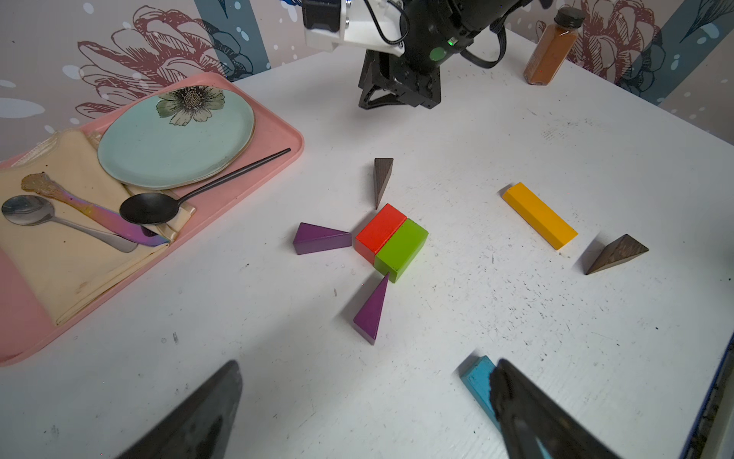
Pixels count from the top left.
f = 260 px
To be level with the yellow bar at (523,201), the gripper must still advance 25.0 cm.
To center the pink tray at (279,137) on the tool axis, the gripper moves 13.1 cm to the left and 2.1 cm up.
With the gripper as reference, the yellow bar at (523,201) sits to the right.
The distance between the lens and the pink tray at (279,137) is 39.2 cm.
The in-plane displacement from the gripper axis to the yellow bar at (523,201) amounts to 20.7 cm to the right and 3.9 cm down.
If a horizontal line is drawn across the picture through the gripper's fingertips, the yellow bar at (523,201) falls above it.
